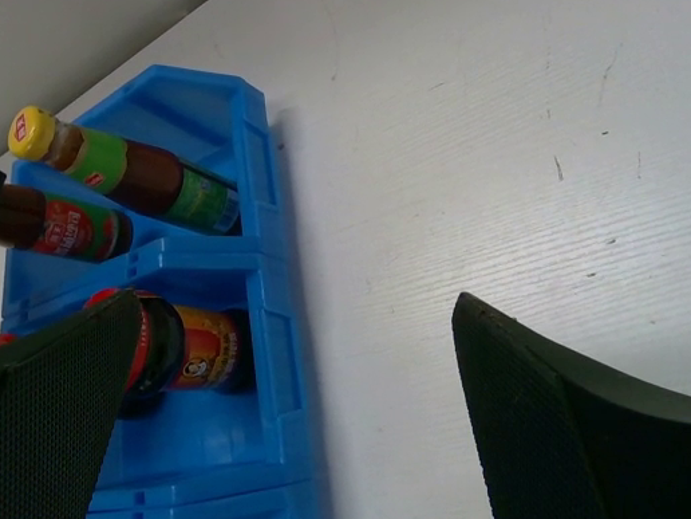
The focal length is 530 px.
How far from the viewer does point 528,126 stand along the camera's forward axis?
0.345 meters

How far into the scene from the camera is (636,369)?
0.288 metres

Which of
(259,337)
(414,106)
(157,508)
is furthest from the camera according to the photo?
(414,106)

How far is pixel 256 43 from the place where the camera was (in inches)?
19.55

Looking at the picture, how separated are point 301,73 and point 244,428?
30.4cm

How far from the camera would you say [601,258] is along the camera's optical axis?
0.308 metres

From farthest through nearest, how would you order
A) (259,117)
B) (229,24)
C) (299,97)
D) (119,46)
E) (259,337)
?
1. (119,46)
2. (229,24)
3. (299,97)
4. (259,117)
5. (259,337)

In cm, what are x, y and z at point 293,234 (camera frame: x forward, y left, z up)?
(42.6, 4.2, 2.1)

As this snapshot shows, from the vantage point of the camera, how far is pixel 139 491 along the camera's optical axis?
0.999 feet

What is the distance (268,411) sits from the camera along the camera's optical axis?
1.114 ft

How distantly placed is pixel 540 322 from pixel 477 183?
0.327ft

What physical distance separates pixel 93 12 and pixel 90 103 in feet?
0.367

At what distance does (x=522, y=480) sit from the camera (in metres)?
0.103

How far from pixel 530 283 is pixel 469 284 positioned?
0.038 meters

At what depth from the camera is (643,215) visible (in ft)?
0.988

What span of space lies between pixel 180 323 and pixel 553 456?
0.906ft

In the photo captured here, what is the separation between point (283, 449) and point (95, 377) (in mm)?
230

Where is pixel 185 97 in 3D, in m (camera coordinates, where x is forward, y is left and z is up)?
(0.409, 0.128, 0.130)

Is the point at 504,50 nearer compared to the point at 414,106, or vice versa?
the point at 504,50

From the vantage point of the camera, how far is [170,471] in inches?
17.34

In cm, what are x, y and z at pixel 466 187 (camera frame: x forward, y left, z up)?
(35.8, -8.2, 4.9)

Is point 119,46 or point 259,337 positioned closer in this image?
point 259,337

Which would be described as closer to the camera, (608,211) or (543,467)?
(543,467)
